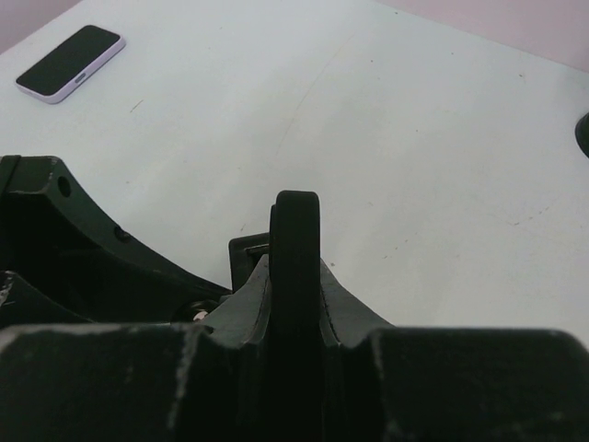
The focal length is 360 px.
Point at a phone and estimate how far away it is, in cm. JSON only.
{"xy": [83, 54], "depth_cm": 51.4}
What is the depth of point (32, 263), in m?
0.114
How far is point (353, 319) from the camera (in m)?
0.083
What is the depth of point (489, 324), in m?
0.351
